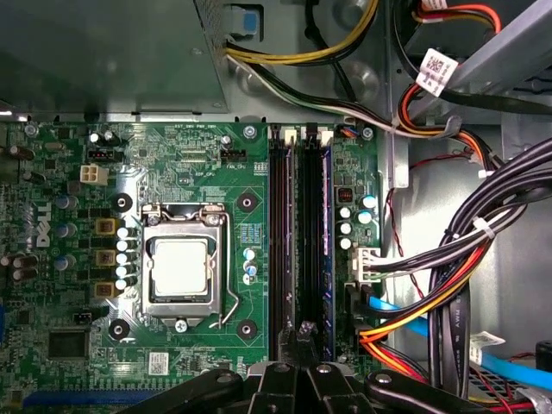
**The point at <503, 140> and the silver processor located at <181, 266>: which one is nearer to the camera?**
the point at <503, 140>

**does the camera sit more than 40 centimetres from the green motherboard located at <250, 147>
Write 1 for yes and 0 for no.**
0

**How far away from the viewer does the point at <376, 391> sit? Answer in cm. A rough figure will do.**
10 centimetres

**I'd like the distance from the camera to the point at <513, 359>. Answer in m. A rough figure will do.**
0.22 metres

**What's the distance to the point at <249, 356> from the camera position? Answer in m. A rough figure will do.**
0.20 metres

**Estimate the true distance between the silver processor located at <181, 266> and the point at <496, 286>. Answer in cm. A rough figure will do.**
21 centimetres

